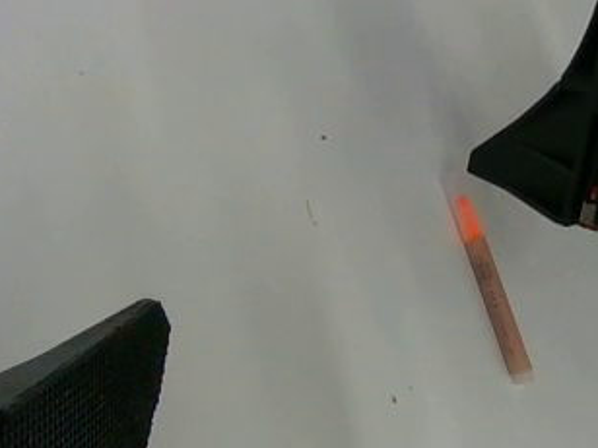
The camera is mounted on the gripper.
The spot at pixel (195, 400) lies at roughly 31.8 centimeters from the camera.
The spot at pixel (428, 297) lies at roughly 38.6 centimeters from the camera.
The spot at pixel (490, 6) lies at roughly 49.9 centimeters from the camera.
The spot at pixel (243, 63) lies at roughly 39.3 centimeters from the camera.
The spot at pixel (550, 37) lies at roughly 51.6 centimeters from the camera.
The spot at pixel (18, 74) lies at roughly 34.0 centimeters from the camera.
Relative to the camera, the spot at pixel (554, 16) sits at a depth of 52.8 centimeters.
